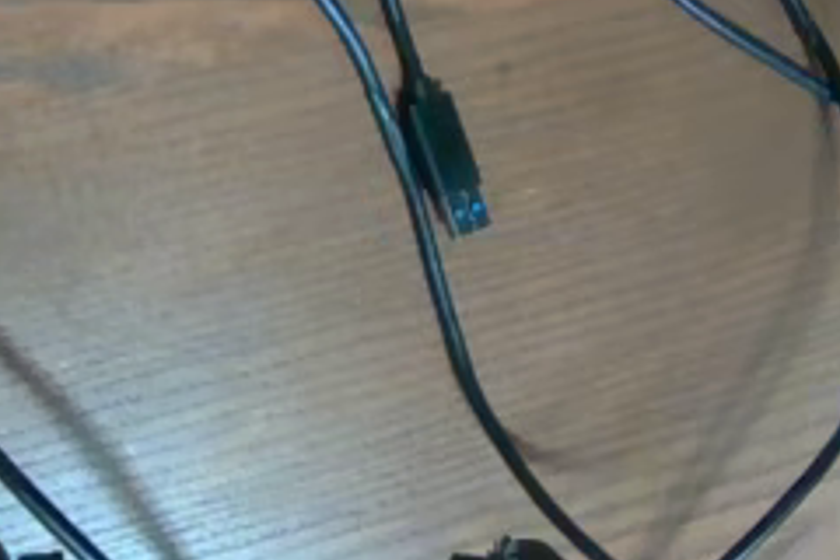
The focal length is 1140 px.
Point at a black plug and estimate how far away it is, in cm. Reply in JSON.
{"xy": [432, 113], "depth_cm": 31.0}
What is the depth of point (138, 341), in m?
0.293
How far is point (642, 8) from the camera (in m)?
0.338
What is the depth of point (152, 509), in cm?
29.4
